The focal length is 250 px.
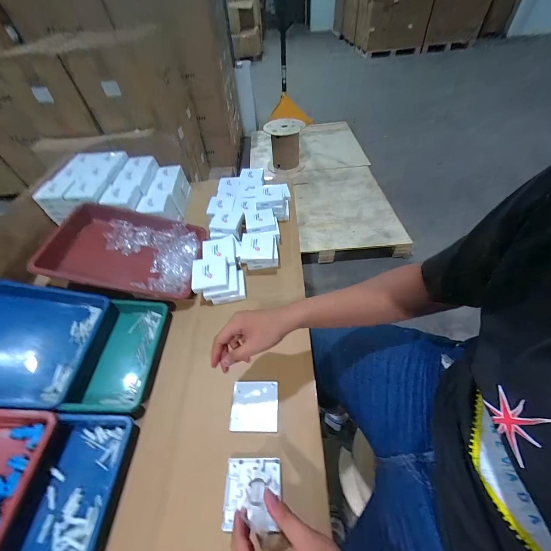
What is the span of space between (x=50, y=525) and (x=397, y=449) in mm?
544

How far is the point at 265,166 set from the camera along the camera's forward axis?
227.0 cm

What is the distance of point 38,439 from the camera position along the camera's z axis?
0.43 m

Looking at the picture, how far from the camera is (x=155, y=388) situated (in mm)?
524

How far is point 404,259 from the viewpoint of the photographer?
68.81 inches

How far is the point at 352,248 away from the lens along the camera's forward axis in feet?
5.30

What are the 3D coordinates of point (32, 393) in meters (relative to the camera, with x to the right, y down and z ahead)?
(-0.451, 0.218, 0.465)

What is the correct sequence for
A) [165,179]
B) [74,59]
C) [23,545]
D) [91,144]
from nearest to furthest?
[23,545] → [165,179] → [74,59] → [91,144]

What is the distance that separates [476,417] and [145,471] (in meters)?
0.53

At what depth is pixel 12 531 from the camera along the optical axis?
366 millimetres

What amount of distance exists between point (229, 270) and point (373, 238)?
1.32 meters

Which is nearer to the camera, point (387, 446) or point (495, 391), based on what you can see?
point (495, 391)

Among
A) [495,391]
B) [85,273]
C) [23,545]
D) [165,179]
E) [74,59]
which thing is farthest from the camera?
[74,59]

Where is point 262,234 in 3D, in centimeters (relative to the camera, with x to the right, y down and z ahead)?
(-3.7, -11.9, 71.8)

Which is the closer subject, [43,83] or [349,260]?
[43,83]

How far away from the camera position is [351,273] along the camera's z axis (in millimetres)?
1756

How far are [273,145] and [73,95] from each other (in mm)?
1235

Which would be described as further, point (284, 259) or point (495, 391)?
point (284, 259)

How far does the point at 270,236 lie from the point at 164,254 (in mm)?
300

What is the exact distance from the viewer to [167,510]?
1.397ft

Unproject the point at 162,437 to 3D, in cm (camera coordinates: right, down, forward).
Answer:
(-21.7, 31.1, 48.1)

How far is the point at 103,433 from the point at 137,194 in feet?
2.03

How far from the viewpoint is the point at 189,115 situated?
1.79 m
